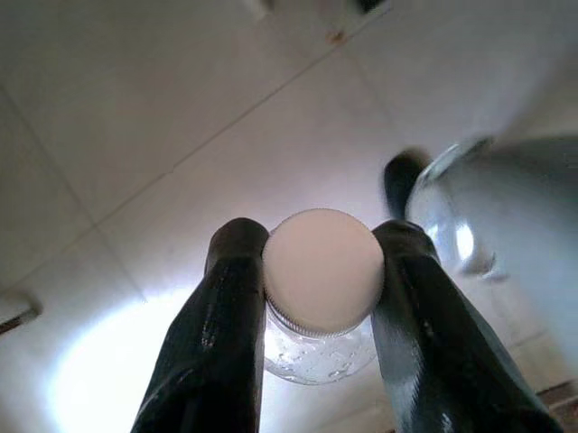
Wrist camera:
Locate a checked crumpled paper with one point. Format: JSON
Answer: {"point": null}
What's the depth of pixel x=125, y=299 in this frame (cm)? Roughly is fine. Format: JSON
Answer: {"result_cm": 71}
